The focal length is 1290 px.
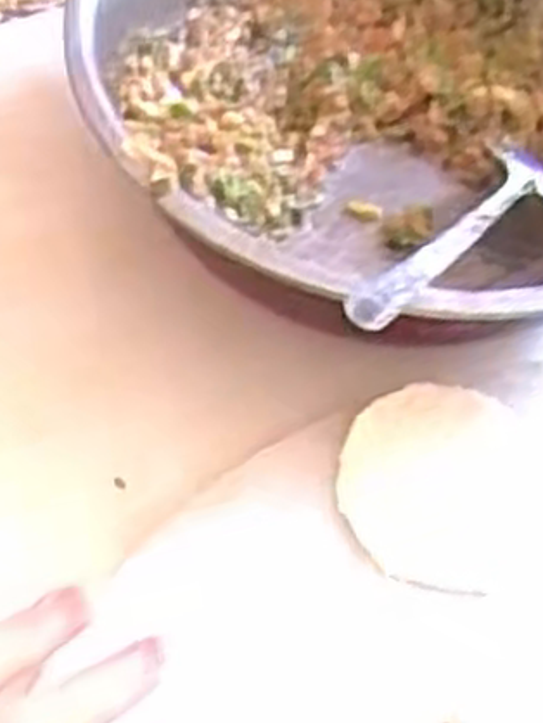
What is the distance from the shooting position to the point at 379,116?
53.6 centimetres

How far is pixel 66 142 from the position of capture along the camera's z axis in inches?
19.25

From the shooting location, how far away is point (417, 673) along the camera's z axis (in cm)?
38.1

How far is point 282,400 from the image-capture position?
441 millimetres

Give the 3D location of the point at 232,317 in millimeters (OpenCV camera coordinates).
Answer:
(-14, -16, 461)

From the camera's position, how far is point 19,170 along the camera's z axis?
1.600 ft

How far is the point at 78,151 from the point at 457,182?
0.498ft

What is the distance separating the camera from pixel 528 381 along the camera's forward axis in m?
0.46

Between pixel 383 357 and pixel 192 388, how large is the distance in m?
0.07

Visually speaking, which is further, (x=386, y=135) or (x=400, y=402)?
(x=386, y=135)

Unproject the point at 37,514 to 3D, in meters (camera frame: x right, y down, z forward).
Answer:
(-0.077, 0.051, 0.419)

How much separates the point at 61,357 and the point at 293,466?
0.309 ft

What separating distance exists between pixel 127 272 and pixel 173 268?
0.056ft

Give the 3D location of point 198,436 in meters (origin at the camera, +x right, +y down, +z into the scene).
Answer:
(-0.025, 0.026, 0.438)

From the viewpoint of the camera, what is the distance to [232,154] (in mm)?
474

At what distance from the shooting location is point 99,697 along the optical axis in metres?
0.34

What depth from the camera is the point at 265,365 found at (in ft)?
1.48

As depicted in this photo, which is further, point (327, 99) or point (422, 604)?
point (327, 99)

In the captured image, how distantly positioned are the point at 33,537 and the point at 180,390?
0.240ft

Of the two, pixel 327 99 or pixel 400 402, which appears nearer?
pixel 400 402

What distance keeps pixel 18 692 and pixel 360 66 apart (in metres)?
0.31
